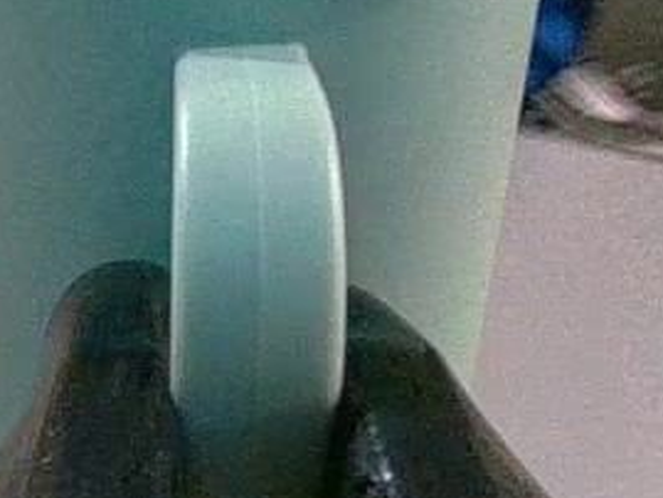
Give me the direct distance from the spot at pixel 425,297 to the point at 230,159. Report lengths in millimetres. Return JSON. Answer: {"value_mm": 51}
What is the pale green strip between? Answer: It is between the two dark gripper fingers.
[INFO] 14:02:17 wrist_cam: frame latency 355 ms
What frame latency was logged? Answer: 355 ms
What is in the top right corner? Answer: There is something blurry there, with a bright blue part and a brownish part.
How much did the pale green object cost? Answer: The photo can't show that.
